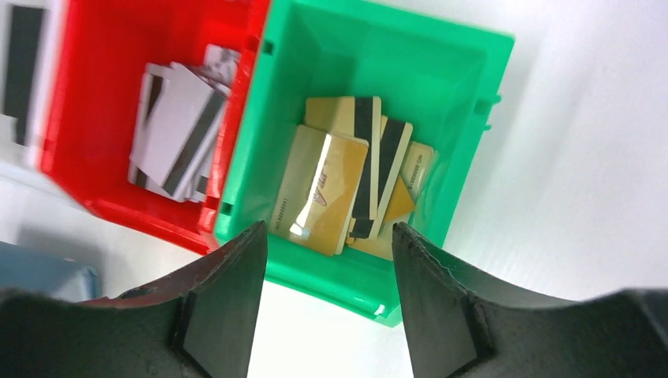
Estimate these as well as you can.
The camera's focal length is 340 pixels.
Looking at this photo, what's the depth of point (230,218) (centimeters)?
18.8 cm

Looking at this photo, what's the depth of point (476,82) (centimeters)?
16.6 cm

Looking at this photo, what's the depth of point (346,75) (centimeters)?
24.4 cm

Looking at this photo, what's the depth of point (128,141) (centimeters)?
25.8 cm

Looking at this photo, what's the depth of point (210,25) (centimeters)?
25.4 cm

Looking at this photo, what's the depth of point (276,115) (centimeters)?
20.0 cm

